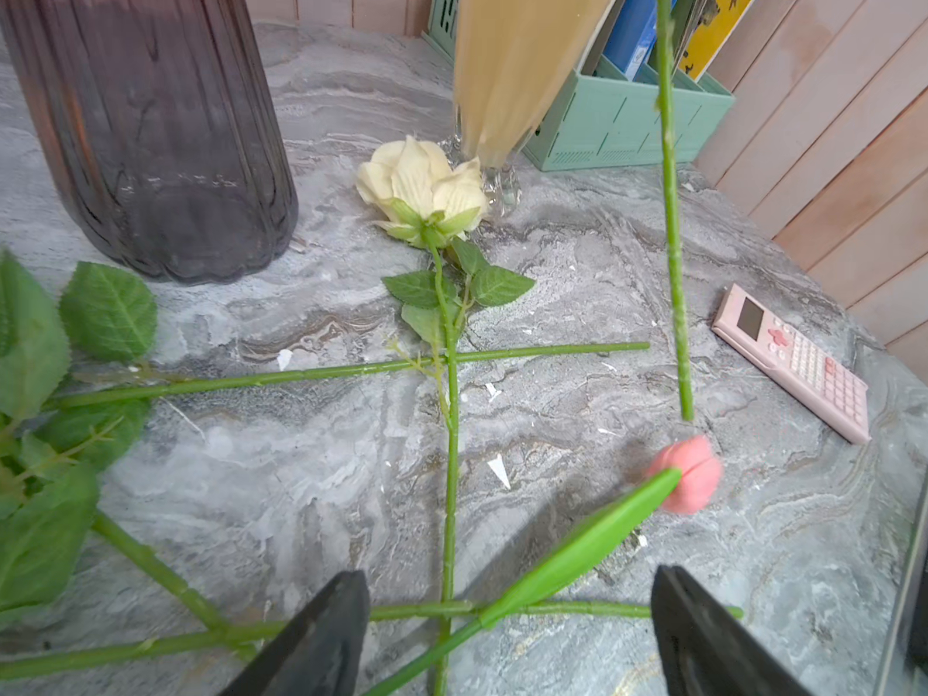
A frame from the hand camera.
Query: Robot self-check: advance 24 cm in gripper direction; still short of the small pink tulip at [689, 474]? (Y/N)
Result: N
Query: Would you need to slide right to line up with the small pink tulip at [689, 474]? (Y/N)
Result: Y
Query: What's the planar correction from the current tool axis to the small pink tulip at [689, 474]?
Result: 10.0 cm right / 6.5 cm down
